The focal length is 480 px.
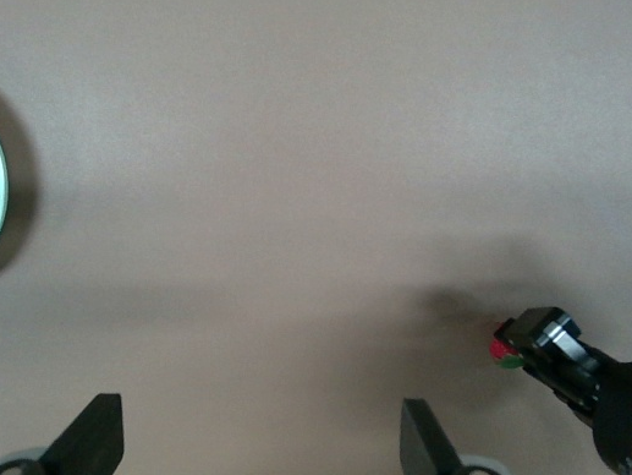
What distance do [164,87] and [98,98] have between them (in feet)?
0.18

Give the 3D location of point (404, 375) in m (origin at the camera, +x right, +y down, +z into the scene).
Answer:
(0.076, 0.120, 0.416)

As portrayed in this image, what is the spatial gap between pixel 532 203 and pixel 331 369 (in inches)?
8.55

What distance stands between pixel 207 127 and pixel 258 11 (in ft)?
0.32

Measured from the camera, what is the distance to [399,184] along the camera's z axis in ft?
1.28

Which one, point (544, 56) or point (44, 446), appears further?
point (44, 446)

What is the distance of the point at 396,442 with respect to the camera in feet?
1.40

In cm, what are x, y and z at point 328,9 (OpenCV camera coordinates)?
(0.9, -17.6, 36.7)

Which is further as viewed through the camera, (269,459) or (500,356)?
(269,459)

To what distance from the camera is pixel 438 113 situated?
0.38m

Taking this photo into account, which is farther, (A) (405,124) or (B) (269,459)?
(B) (269,459)

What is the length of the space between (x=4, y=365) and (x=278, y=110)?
0.33 m

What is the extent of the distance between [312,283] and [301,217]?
0.186 ft

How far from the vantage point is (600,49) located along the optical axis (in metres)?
0.38

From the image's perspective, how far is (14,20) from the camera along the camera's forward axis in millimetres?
363

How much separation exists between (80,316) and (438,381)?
0.32 meters

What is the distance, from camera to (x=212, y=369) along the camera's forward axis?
1.349 ft

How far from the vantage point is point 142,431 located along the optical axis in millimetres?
419

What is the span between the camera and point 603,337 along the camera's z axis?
1.360ft

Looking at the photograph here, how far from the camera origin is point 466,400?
42.1 cm

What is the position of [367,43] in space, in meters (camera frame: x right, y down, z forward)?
(0.039, -0.150, 0.372)
